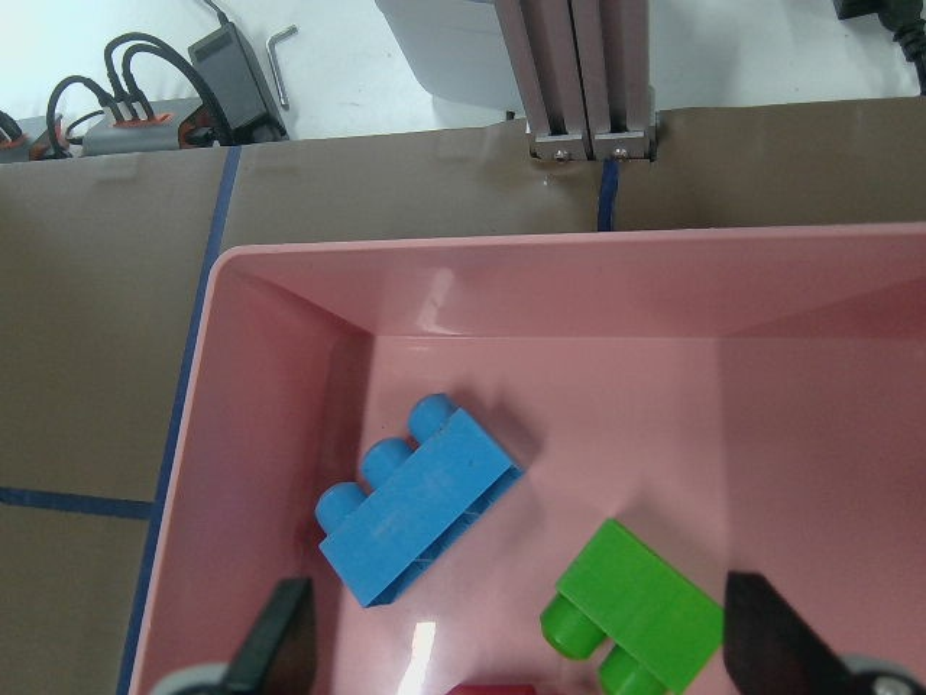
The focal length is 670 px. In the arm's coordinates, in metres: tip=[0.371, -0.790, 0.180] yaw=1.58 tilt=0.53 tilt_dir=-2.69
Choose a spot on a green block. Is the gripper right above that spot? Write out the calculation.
Green block: at (637, 608)
Where the gripper would land: (576, 594)
Error right in the image ≈ 0.025 m
Error up in the image ≈ -0.006 m
Image right, in the arm's axes = (cos(yaw), sin(yaw)) = (cos(1.58), sin(1.58)) = (-0.009, 1.000)
Image up, in the arm's axes = (-sin(yaw), cos(yaw)) = (-1.000, -0.009)
Move = error right × image right + error up × image up = 0.025 × (-0.009, 1.000) + (-0.006) × (-1.000, -0.009) = (0.006, 0.025) m
New position = tip + move = (0.371, -0.790) + (0.006, 0.025) = (0.377, -0.765) m
Distance to move = √(0.006² + 0.025²) = 0.026 m
Lined up (within 0.02 m)? 0.026 ≥ 0.02, so no
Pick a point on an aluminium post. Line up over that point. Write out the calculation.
Aluminium post: at (588, 71)
Where the gripper would land: (576, 594)
Error right in the image ≈ 0.029 m
Error up in the image ≈ 0.223 m
Image right, in the arm's axes = (cos(yaw), sin(yaw)) = (cos(1.58), sin(1.58)) = (-0.009, 1.000)
Image up, in the arm's axes = (-sin(yaw), cos(yaw)) = (-1.000, -0.009)
Move = error right × image right + error up × image up = 0.029 × (-0.009, 1.000) + 0.223 × (-1.000, -0.009) = (-0.223, 0.027) m
New position = tip + move = (0.371, -0.790) + (-0.223, 0.027) = (0.148, -0.763) m
Distance to move = √((-0.223)² + 0.027²) = 0.225 m
Lined up to begin with (within 0.02 m)? 0.225 ≥ 0.02, so no
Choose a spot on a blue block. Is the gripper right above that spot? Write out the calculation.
Blue block: at (420, 500)
Where the gripper would land: (576, 594)
Error right in the image ≈ -0.068 m
Error up in the image ≈ 0.043 m
Image right, in the arm's axes = (cos(yaw), sin(yaw)) = (cos(1.58), sin(1.58)) = (-0.009, 1.000)
Image up, in the arm's axes = (-sin(yaw), cos(yaw)) = (-1.000, -0.009)
Move = error right × image right + error up × image up = -0.068 × (-0.009, 1.000) + 0.043 × (-1.000, -0.009) = (-0.042, -0.068) m
New position = tip + move = (0.371, -0.790) + (-0.042, -0.068) = (0.329, -0.858) m
Distance to move = √((-0.042)² + (-0.068)²) = 0.080 m
Lined up (within 0.02 m)? 0.080 ≥ 0.02, so no
